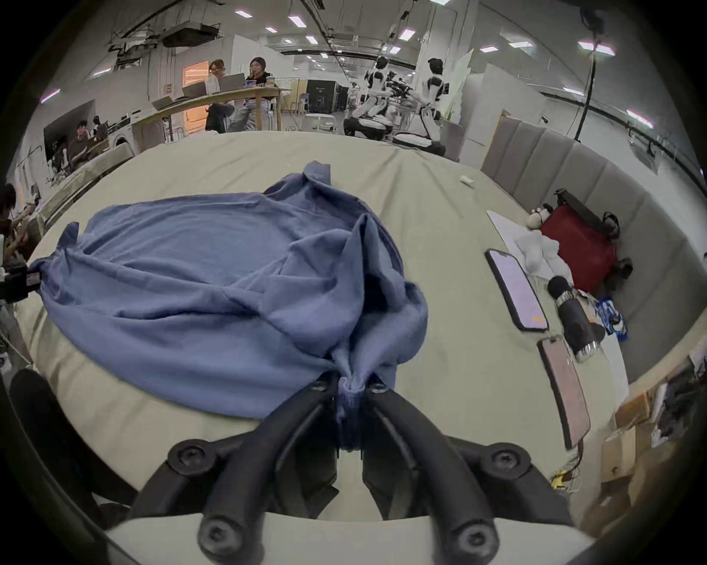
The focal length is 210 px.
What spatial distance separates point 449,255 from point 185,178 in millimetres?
593

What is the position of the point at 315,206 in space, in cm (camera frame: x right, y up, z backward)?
(-5.8, 11.5, -29.9)

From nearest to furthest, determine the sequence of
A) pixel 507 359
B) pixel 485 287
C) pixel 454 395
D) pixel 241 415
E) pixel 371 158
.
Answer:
pixel 241 415 → pixel 454 395 → pixel 507 359 → pixel 485 287 → pixel 371 158

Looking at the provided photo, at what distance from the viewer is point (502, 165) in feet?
2.248

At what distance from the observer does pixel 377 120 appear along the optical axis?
283.9 cm

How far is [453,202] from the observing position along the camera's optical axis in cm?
43.5

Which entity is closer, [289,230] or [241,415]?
[241,415]

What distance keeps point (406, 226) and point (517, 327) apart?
0.223 meters

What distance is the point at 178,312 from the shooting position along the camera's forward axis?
0.148 metres

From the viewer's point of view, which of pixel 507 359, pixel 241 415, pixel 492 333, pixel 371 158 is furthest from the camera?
pixel 371 158

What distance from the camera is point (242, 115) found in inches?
68.07

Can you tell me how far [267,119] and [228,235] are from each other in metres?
2.801

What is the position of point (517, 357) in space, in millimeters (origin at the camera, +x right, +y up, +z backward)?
(193, -88, -187)

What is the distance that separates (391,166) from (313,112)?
7.183 m

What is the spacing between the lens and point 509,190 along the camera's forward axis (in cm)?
66.0

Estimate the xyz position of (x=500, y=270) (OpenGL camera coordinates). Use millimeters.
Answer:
(233, 20, -280)

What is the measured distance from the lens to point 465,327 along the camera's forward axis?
0.206 meters

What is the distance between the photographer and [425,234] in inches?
12.32

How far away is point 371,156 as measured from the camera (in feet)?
1.922

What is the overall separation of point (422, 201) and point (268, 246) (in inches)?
12.78

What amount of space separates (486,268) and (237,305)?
1.094 feet

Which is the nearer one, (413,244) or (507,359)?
(507,359)

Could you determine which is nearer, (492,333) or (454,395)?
(454,395)
